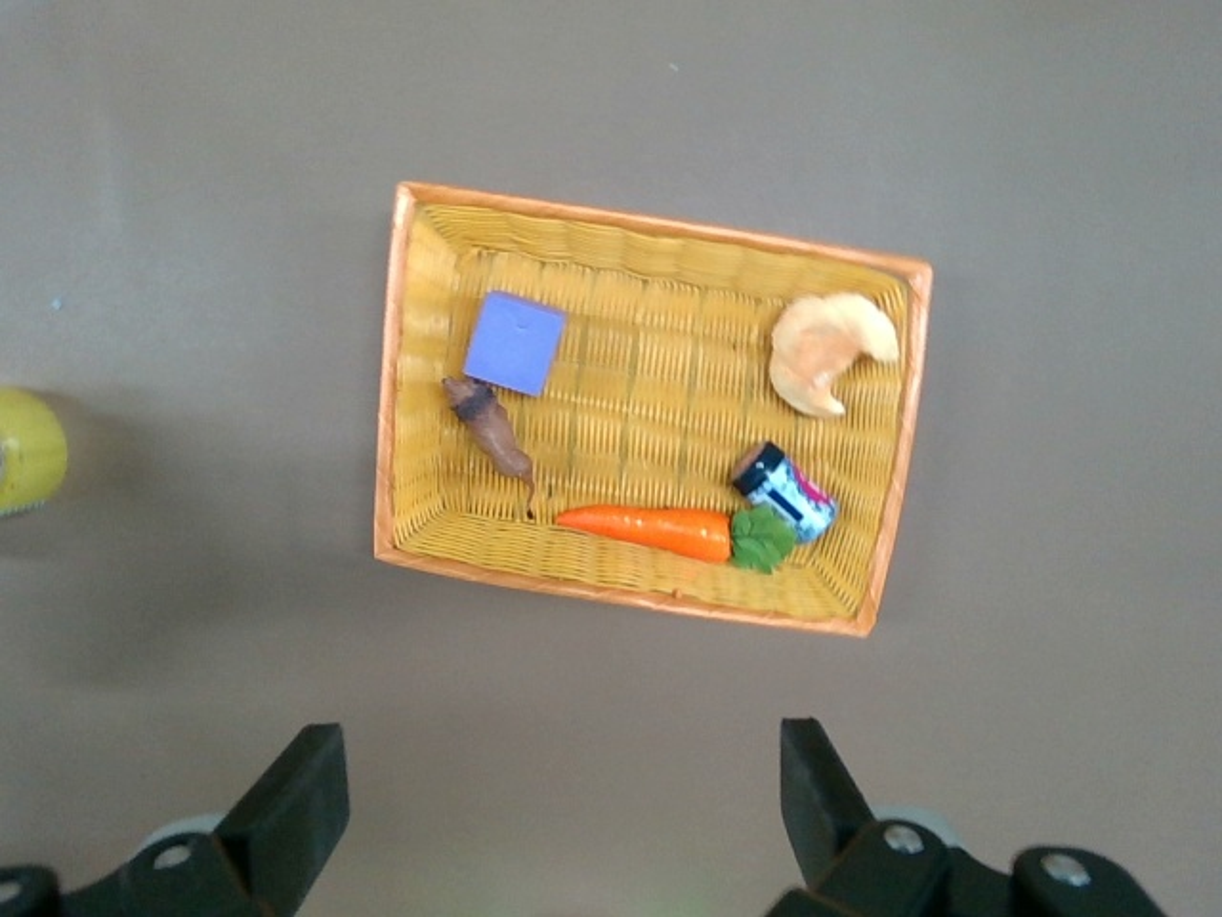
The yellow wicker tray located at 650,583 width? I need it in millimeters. about 280 millimeters
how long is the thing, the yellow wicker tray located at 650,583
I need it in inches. about 15.5 inches
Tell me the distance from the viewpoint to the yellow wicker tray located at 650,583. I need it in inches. about 22.8 inches
